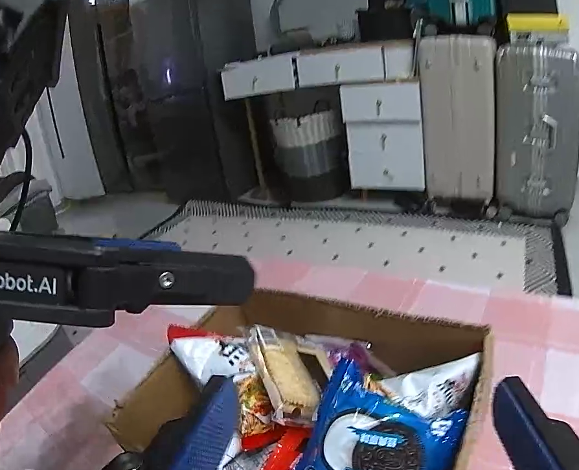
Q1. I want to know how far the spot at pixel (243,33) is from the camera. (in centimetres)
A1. Roughly 196.1 cm.

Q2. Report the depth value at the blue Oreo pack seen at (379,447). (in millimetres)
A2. Roughly 148 mm.

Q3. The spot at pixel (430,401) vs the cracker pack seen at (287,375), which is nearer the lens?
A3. The spot at pixel (430,401).

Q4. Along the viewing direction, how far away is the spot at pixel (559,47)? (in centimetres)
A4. Roughly 113.6 cm.

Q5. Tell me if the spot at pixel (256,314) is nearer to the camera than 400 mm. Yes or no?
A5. Yes.

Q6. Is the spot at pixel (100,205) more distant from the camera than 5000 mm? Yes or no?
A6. No.

